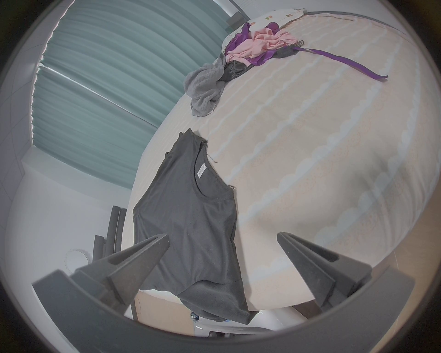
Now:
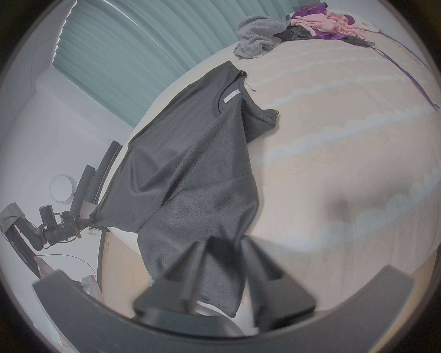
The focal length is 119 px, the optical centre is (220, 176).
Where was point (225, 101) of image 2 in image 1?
[199, 176]
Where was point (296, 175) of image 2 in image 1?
[252, 232]
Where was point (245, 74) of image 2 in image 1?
[206, 142]
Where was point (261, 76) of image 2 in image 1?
[217, 142]
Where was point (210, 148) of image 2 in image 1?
[201, 223]
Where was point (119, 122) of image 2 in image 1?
[113, 187]
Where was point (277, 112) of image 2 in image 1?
[234, 187]
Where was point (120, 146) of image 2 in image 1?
[122, 209]
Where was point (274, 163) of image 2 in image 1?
[240, 227]
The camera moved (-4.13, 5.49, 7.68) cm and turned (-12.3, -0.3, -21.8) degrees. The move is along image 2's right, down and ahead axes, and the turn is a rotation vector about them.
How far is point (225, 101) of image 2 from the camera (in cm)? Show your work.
Same point in image 1: (199, 176)
Lens distortion: too large to triangulate
Estimated depth ≈ 18.2 cm
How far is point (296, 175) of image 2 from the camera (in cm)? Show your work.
Same point in image 1: (252, 232)
Lens distortion: too large to triangulate
Estimated depth ≈ 8.5 cm
